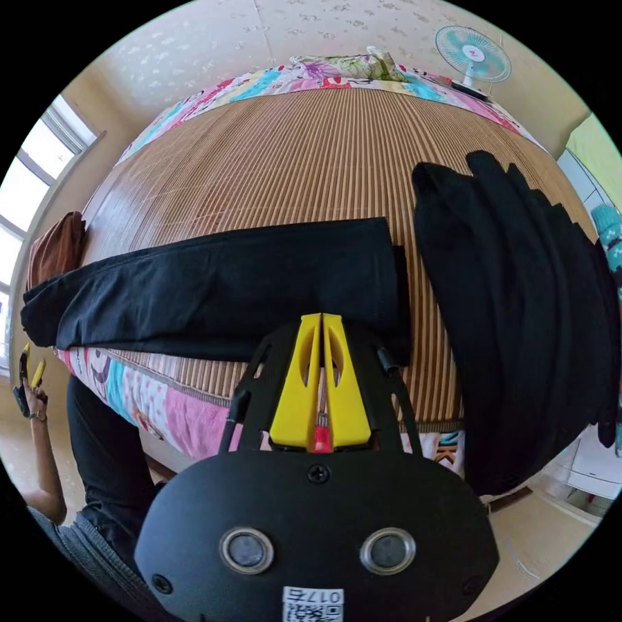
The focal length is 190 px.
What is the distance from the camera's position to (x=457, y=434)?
0.12m

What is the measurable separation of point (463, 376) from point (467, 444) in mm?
68

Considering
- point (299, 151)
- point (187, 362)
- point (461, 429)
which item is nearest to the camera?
point (461, 429)

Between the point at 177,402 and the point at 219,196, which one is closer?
the point at 177,402

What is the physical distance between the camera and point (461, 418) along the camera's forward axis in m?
0.13

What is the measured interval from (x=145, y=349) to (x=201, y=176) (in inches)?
11.69

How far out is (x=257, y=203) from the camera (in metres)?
0.22

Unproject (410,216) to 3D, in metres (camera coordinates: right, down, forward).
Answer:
(0.110, -0.108, 0.187)

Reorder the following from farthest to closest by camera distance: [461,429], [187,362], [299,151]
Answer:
1. [299,151]
2. [187,362]
3. [461,429]

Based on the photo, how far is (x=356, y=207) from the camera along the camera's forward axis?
198mm

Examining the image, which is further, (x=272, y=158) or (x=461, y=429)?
(x=272, y=158)

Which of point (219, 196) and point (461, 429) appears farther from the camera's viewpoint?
point (219, 196)

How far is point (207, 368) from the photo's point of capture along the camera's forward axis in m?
0.17

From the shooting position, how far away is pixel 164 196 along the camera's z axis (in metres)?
0.28

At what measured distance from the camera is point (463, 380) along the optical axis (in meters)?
0.13

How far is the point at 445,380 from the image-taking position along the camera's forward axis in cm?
14.0

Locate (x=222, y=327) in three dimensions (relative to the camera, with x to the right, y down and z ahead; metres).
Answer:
(-0.081, 0.014, 0.166)

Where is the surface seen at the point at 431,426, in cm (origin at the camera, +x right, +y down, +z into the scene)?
(10.6, 9.9, 13.0)

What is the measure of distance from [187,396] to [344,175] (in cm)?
31.9

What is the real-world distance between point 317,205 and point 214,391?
8.85 inches

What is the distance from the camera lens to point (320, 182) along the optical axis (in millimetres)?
216

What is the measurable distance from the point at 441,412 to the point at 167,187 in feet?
1.81

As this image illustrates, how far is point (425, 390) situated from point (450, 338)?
52mm
